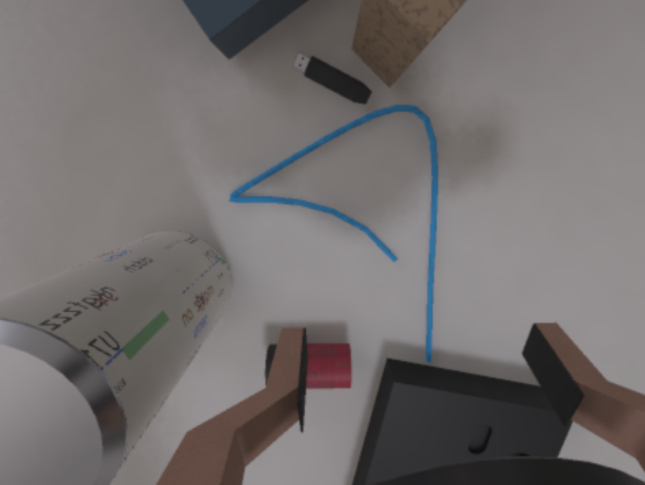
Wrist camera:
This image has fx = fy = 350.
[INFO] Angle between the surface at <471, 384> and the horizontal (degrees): 90
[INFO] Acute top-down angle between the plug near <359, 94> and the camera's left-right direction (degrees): 25
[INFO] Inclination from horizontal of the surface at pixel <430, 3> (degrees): 0
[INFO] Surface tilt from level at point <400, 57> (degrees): 90
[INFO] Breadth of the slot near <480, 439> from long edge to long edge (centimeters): 1.1
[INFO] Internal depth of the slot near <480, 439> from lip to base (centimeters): 0.4
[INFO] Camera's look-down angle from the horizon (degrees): 76
